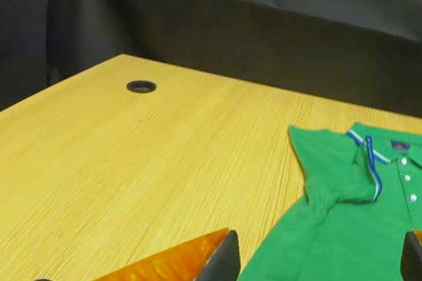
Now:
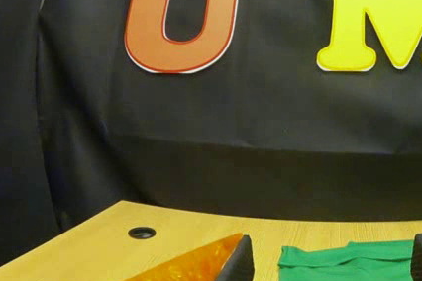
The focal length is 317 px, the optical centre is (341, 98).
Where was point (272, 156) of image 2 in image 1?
[294, 24]
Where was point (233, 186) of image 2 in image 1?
[246, 50]
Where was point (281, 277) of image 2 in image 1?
[285, 141]
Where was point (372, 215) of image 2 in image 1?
[378, 101]
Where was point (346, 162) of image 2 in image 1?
[366, 42]
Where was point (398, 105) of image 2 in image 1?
out of view
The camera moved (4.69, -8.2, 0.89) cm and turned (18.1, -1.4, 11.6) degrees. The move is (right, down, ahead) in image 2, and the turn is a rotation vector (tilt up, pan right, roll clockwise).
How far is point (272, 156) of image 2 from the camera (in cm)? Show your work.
Same point in image 1: (294, 24)
Lens distortion: too large to triangulate
Depth by eye ≈ 59.8 cm
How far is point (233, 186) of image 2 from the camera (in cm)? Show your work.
Same point in image 1: (246, 50)
Lens distortion: too large to triangulate
Depth by eye ≈ 60.1 cm
